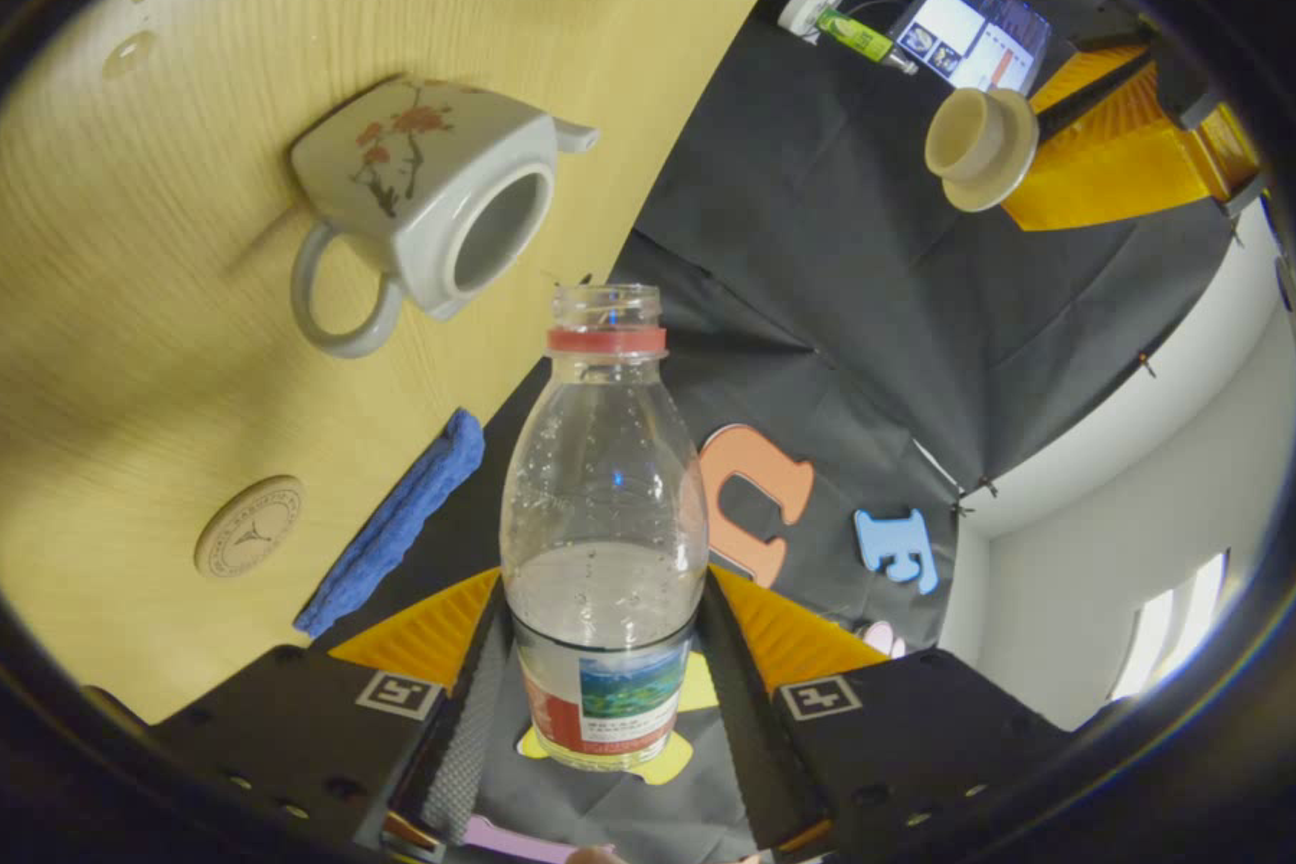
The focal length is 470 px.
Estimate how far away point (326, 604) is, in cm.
38.1
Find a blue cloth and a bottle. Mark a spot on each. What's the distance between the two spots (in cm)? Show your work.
Blue cloth: pixel (401, 519), depth ≈ 43.8 cm
Bottle: pixel (605, 543), depth ≈ 10.6 cm
Difference in the image plane ≈ 22.8 cm
Depth difference = 43.8 - 10.6 = 33.2 cm
Straight-line distance = √(difference in the image plane² + depth difference²) = √(22.8² + 33.2²) = 40.3 cm
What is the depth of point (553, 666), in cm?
11.0
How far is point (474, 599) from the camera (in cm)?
11.7
